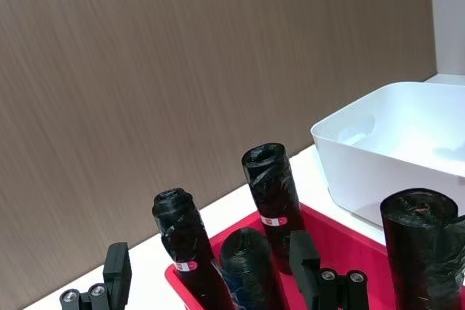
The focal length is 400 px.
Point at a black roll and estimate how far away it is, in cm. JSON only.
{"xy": [184, 236], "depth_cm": 36.7}
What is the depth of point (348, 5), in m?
0.698
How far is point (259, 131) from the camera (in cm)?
66.9
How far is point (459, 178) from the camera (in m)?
0.347
